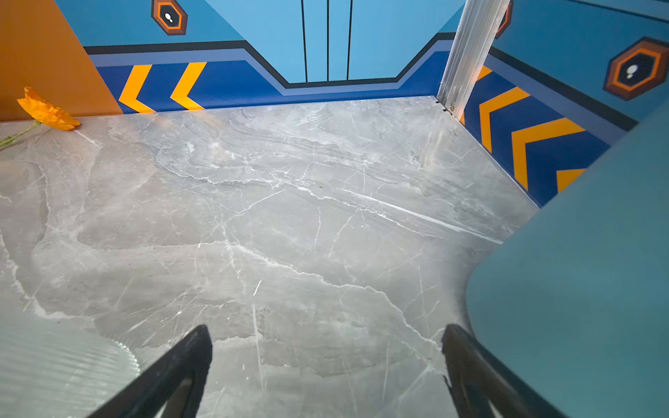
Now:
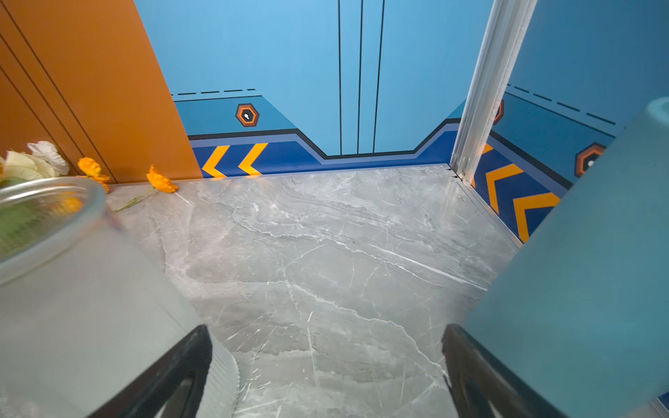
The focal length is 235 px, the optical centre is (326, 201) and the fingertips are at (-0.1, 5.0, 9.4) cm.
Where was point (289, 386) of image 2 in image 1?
[220, 393]
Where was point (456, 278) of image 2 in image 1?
[451, 226]
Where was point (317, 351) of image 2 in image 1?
[265, 336]
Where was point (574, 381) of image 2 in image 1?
out of view
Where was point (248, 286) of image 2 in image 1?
[170, 250]
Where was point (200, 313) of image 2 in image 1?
[92, 294]
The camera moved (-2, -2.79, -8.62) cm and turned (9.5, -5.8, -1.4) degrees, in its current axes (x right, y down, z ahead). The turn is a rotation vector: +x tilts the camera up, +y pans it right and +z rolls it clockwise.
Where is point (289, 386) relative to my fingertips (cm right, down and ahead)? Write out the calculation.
In image 1: (220, 393)
Lens distortion: small
Without the rotation = (220, 393) rotated by (-9.5, 5.8, 1.4) degrees = (227, 455)
Disparity in y = 455 − 386 = 69 px
Pixels from centre = 455 − 201 = 254 px
Depth = (focal length × move down − pixels from centre × move ahead) / disparity = (235 × (-2.79) − 254 × (-8.62)) / 69 = (-655.65 − (-2189.48)) / 69 = 1533.83 / 69 = 22.2 cm
Right of the camera ≈ -3.5 cm
Down from the camera ≈ 16.4 cm
Offset = (right, down, depth) − fingertips = (-3.5, 16.4, 22.2) − (-0.1, 5.0, 9.4) = (-3.4, 11.4, 12.8) cm
Between the fingers? no
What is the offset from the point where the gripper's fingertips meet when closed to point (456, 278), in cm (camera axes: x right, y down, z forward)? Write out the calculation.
In image 1: (451, 226)
Lens distortion: small
Without the rotation = (451, 226) rotated by (-9.5, 5.8, 1.4) degrees = (487, 273)
Disparity in x = 487 − 456 = 31 px
Pixels from centre = 487 − 326 = 161 px
Depth = (focal length × move right − pixels from centre × move ahead) / disparity = (235 × (-2) − 161 × (-8.62)) / 31 = (-470 − (-1387.82)) / 31 = 917.82 / 31 = 29.6 cm
Right of the camera ≈ 16.4 cm
Down from the camera ≈ 9.1 cm
Offset = (right, down, depth) − fingertips = (16.4, 9.1, 29.6) − (-0.1, 5.0, 9.4) = (16.5, 4.1, 20.2) cm
Between the fingers? no
